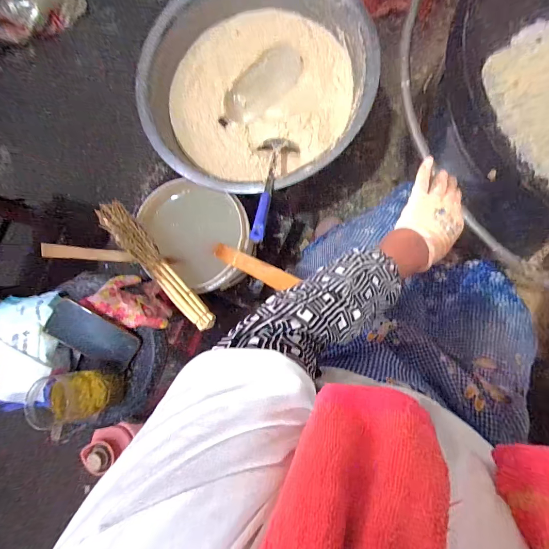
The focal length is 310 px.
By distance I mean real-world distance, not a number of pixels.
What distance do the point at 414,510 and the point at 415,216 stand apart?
0.380m

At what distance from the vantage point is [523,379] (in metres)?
0.508

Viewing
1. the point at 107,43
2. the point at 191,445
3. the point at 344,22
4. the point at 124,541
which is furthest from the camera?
the point at 107,43

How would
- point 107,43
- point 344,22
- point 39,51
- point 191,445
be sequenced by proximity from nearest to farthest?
point 191,445 → point 344,22 → point 39,51 → point 107,43

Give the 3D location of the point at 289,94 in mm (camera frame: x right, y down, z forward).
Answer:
(38, -444, 760)

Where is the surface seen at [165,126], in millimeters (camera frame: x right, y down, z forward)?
(-276, -376, 780)

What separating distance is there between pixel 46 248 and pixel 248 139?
490 mm

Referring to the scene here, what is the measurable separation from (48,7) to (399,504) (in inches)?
70.16

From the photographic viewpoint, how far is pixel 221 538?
0.134 m

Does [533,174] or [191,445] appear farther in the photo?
[533,174]

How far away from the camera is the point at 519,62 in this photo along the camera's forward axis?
1.514 ft

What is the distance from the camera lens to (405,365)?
47.2 cm

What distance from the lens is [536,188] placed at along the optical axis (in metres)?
0.454

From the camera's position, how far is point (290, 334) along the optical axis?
287 mm

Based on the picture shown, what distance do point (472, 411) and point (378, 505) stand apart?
0.396 m

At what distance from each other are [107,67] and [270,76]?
105.7 centimetres

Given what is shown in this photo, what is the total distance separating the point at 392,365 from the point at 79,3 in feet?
5.654

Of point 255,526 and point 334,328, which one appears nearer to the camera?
point 255,526

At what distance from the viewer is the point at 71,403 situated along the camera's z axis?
1.648 feet

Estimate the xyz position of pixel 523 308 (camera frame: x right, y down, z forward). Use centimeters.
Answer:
(44.3, 6.1, 54.8)

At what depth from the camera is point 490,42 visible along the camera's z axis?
468mm

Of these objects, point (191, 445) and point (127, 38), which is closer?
point (191, 445)

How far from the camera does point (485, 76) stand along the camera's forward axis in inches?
18.27
